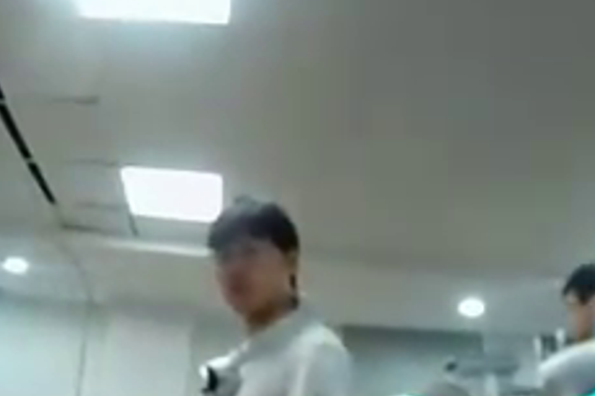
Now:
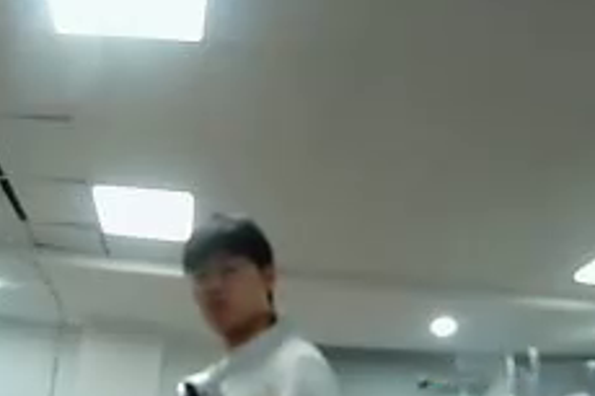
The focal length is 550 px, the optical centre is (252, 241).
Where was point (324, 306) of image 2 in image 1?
[351, 286]
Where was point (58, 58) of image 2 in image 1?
[83, 42]
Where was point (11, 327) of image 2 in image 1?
[40, 308]
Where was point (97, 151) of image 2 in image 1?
[124, 133]
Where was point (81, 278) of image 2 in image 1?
[109, 258]
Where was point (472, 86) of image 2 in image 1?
[499, 67]
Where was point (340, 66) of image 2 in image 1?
[367, 47]
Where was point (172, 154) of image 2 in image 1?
[198, 136]
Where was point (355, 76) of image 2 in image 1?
[383, 57]
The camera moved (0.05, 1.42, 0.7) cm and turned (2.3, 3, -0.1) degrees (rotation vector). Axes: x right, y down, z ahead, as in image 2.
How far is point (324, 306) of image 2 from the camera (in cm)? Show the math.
Match in image 1: (351, 286)
Lens distortion: small
Corrected for the turn = (351, 286) rotated by (-2.3, -3, 0.1) degrees = (322, 308)
Disparity in x = 322 - 324 = -2 px, too small to triangulate
Depth ≈ 442.3 cm
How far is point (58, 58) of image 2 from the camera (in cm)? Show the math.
Match in image 1: (83, 42)
Lens distortion: too large to triangulate
Depth ≈ 214.9 cm
